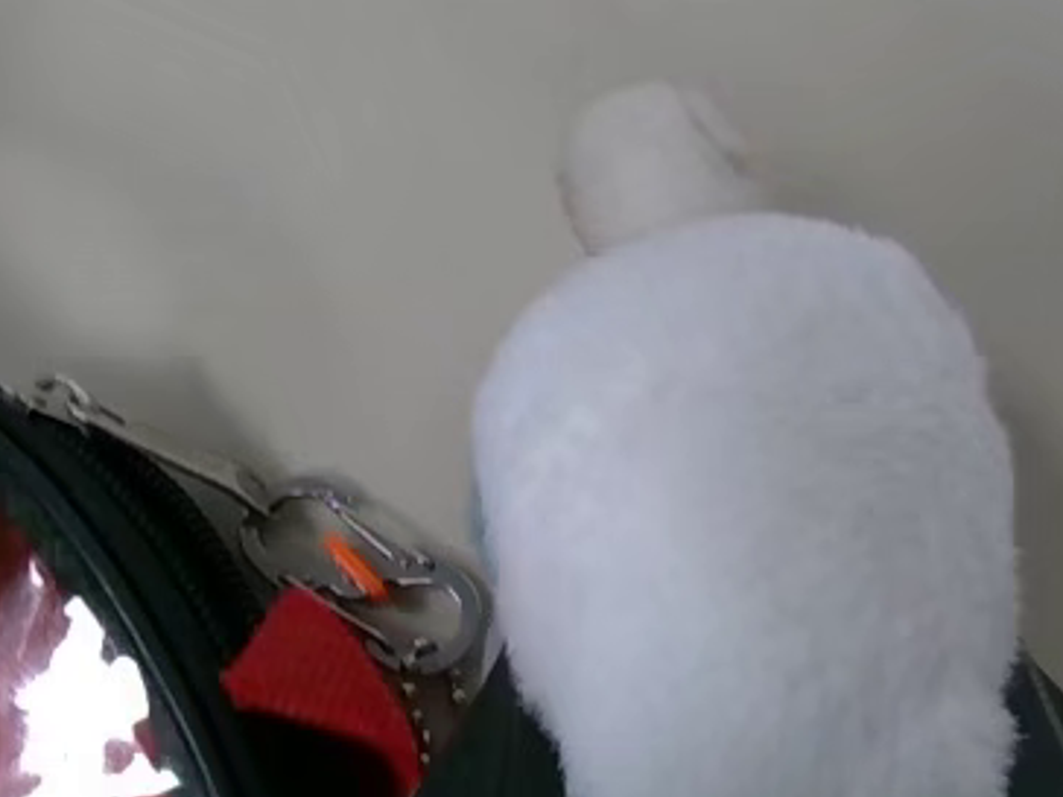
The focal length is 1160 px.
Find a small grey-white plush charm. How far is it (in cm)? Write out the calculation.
Location: (746, 453)
Endpoints: (510, 648), (1015, 625)
Size in the image = √((1015 - 510)² + (648 - 625)²) = 506 px
True size ≈ 3.0 cm
Depth = focal length × true size / size in the image = 1160 × 3.0 / 506 = 6.9 cm
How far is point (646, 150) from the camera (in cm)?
9.6
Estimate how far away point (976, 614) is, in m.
0.067
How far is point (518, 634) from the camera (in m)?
0.069
